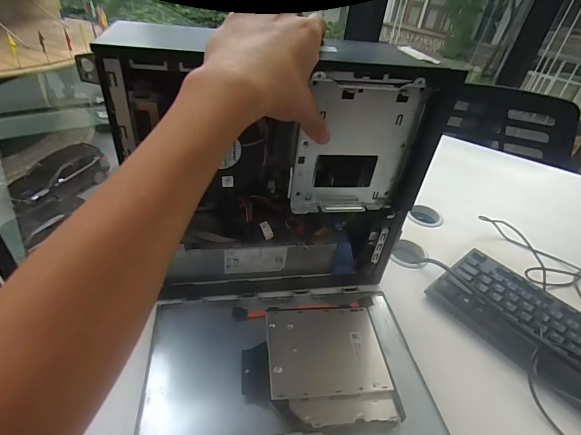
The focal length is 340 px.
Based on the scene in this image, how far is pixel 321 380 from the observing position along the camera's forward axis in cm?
35.2

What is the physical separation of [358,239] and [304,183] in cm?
12.5

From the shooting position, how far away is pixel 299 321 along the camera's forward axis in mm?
403

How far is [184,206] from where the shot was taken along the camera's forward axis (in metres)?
0.19

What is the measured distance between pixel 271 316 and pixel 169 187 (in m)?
0.27

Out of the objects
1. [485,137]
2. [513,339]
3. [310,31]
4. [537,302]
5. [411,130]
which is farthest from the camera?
[485,137]

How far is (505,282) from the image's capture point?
477 mm

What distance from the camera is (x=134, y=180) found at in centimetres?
17.3

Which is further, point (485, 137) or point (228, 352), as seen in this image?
point (485, 137)

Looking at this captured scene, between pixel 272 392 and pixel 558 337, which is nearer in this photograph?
pixel 272 392

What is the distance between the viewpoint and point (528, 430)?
0.34 m

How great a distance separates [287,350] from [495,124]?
1.05m

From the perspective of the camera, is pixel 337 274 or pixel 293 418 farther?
pixel 337 274

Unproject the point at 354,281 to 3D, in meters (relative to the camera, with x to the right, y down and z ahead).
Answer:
(0.089, 0.089, 0.468)

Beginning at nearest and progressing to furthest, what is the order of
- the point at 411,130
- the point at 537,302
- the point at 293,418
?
the point at 293,418 → the point at 411,130 → the point at 537,302

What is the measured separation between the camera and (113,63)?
254 millimetres

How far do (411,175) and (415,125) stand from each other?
2.26 inches

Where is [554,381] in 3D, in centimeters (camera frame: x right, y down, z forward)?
(29.0, 18.1, 37.0)

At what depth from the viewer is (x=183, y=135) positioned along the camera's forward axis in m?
0.18

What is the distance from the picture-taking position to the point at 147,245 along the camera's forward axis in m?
0.17

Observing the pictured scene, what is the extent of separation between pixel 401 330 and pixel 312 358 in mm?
130

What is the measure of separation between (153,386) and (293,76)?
323mm

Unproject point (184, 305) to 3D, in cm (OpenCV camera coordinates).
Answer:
(-13.1, 10.9, 41.5)
